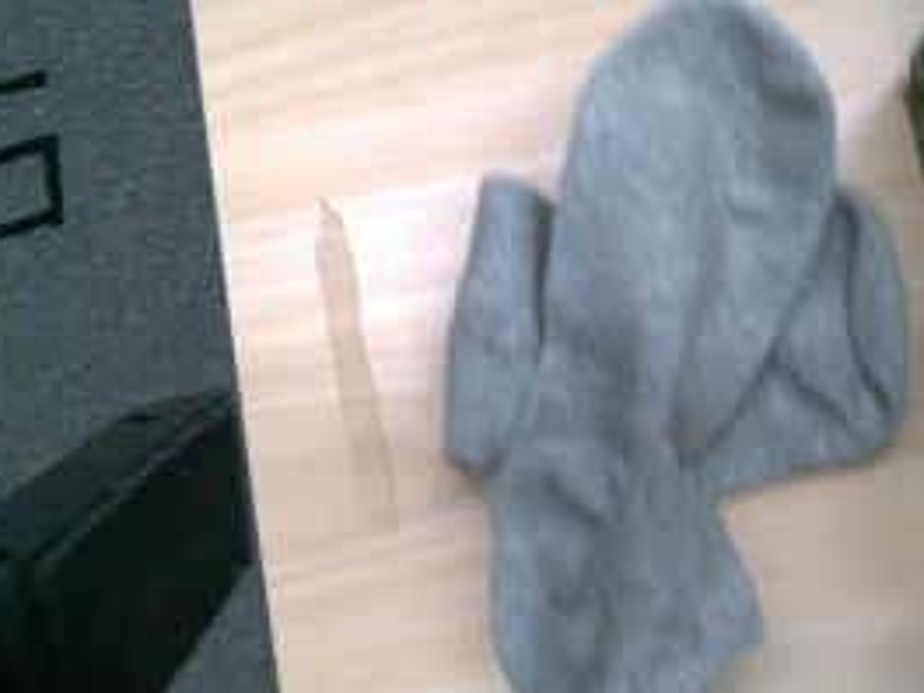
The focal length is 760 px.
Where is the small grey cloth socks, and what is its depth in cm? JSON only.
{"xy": [670, 383], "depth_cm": 18.3}
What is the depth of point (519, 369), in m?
0.187
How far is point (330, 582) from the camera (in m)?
0.190
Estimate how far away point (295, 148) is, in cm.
20.7
